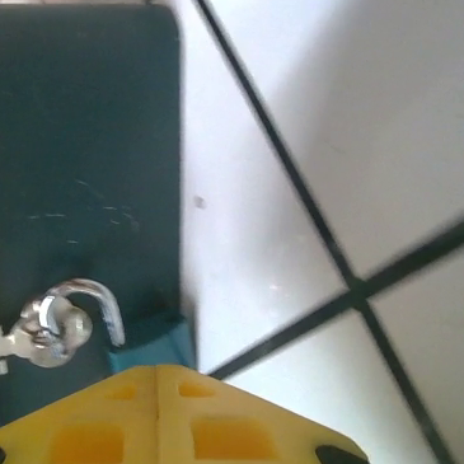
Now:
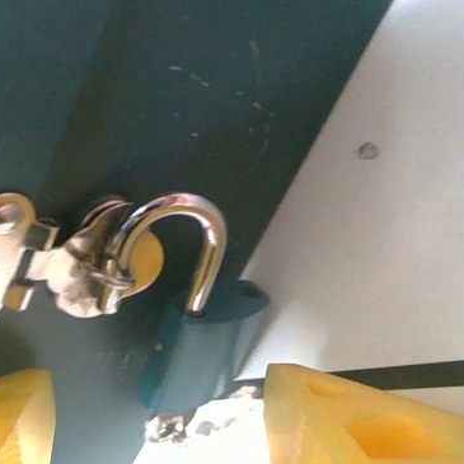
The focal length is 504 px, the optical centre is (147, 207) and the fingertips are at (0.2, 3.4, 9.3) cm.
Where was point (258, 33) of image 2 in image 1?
[80, 174]
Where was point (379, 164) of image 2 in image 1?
[209, 211]
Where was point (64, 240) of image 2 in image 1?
[8, 330]
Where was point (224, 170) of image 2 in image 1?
[110, 249]
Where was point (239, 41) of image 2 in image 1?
[68, 185]
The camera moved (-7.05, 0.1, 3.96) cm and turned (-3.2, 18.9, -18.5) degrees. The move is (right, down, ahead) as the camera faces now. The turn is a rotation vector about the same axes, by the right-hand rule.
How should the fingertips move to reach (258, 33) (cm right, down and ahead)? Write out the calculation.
Same point in image 1: (80, 174)
Lens distortion: small
Corrected for the turn = (80, 174) rotated by (3.2, -18.9, 18.5) degrees = (-81, 90)
Parallax in x = -81 - 258 = -339 px
Pixels from centre = -81 - 147 = -228 px
Depth = (focal length * move right - pixels from centre * move ahead) / parallax = (504 * (-7.05) - (-228) * 3.96) / (-339) = (-3553.2 - (-902.88)) / (-339) = -2650.32 / (-339) = 7.8 cm
Right of the camera = (x - centre x) * depth / focal length = (258 - 147) * 7.8 / 504 = 1.7 cm
Down from the camera = (y - centre y) * depth / focal length = (33 - 207) * 7.8 / 504 = -2.7 cm
From the fingertips = (right, down, depth) - fingertips = (1.7, -2.7, 7.8) - (0.2, 3.4, 9.3) = (1.5, -6.1, -1.5) cm
Between the fingers? no
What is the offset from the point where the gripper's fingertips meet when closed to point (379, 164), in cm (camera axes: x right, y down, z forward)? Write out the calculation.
Same point in image 1: (209, 211)
Lens distortion: small
Corrected for the turn = (209, 211) rotated by (3.2, -18.9, 18.5) degrees = (44, 176)
Parallax in x = 44 - 379 = -335 px
Pixels from centre = 44 - 147 = -103 px
Depth = (focal length * move right - pixels from centre * move ahead) / parallax = (504 * (-7.05) - (-103) * 3.96) / (-335) = (-3553.2 - (-407.88)) / (-335) = -3145.32 / (-335) = 9.4 cm
Right of the camera = (x - centre x) * depth / focal length = (379 - 147) * 9.4 / 504 = 4.3 cm
Down from the camera = (y - centre y) * depth / focal length = (164 - 207) * 9.4 / 504 = -0.8 cm
From the fingertips = (right, down, depth) - fingertips = (4.3, -0.8, 9.4) - (0.2, 3.4, 9.3) = (4.1, -4.2, 0.1) cm
Between the fingers? no
